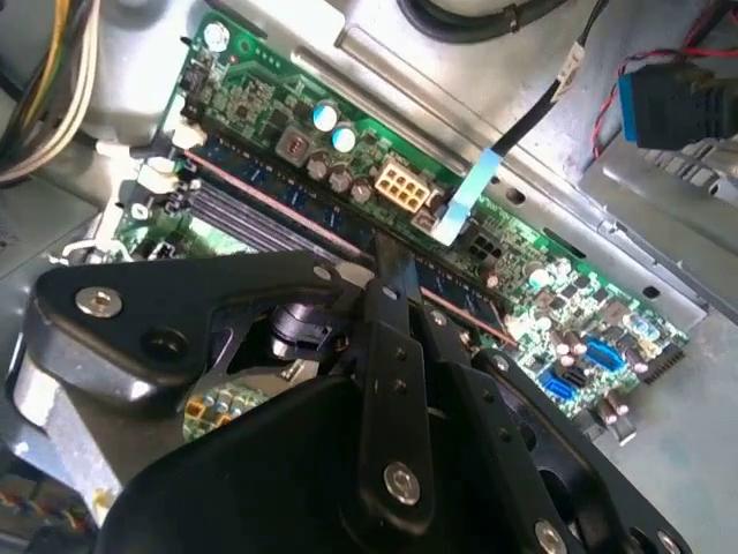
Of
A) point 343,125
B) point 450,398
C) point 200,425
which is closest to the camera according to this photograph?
point 450,398

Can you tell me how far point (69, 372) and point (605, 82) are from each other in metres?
0.191

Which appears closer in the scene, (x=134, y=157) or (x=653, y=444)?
(x=134, y=157)

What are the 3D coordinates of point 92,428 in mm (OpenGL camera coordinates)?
(-38, -21, -63)

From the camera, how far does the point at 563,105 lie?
175mm

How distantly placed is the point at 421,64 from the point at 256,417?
0.469ft

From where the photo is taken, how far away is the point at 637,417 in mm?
218

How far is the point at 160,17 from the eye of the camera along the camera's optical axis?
0.511 feet

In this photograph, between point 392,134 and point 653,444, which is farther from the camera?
point 653,444

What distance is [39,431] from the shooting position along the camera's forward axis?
0.235 feet

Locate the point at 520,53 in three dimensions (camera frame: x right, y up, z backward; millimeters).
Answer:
(56, 81, -165)

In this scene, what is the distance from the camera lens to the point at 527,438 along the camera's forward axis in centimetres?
10.2

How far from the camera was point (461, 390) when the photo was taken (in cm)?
9.0

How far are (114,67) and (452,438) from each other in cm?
16.9

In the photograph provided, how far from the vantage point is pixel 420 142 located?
0.571 ft

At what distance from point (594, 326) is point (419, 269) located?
0.093 meters

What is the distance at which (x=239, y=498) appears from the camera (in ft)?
0.192

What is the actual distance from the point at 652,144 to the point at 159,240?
17.8 cm

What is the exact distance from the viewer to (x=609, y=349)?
0.679ft

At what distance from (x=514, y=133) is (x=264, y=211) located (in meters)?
0.095

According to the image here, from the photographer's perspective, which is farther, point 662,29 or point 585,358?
point 585,358

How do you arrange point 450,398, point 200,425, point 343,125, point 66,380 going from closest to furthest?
1. point 66,380
2. point 450,398
3. point 343,125
4. point 200,425

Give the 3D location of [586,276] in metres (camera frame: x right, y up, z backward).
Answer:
(0.093, 0.000, -0.194)
